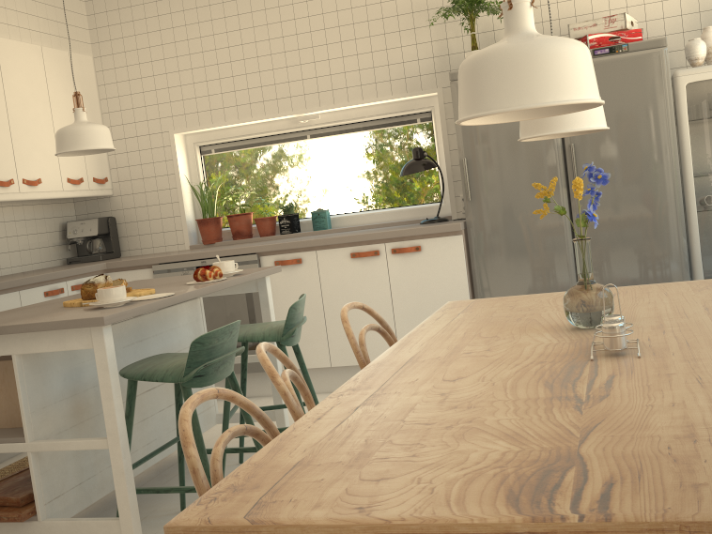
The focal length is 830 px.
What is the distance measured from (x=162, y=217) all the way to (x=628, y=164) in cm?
312

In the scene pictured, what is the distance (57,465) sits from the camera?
2928mm

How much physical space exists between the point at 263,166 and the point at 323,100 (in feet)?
2.22

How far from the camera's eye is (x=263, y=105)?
5456 millimetres

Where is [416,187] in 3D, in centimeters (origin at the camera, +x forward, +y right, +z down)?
(539, 39, -52)

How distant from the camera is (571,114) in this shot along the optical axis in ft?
6.53

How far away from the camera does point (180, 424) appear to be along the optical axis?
135 centimetres

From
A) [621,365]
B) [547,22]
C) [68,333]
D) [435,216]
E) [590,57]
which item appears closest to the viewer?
[590,57]

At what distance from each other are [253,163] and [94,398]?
2.84 m

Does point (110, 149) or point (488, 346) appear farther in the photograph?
point (110, 149)

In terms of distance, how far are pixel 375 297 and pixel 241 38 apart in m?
1.99

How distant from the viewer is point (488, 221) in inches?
180

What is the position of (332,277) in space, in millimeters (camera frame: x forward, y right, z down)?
(4853, -133, 60)

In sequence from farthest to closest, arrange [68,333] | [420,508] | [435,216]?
[435,216]
[68,333]
[420,508]

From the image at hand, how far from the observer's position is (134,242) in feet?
19.2

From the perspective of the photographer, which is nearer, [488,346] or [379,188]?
[488,346]

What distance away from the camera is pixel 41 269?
5393 millimetres

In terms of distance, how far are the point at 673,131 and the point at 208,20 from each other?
3.04 metres

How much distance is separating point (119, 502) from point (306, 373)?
46.0 inches

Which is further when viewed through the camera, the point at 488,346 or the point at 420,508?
the point at 488,346

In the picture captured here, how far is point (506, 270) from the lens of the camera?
15.0ft

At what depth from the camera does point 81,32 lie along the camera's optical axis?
5695 millimetres

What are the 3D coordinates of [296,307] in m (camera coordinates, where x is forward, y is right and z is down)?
(3.37, -0.24, 0.16)
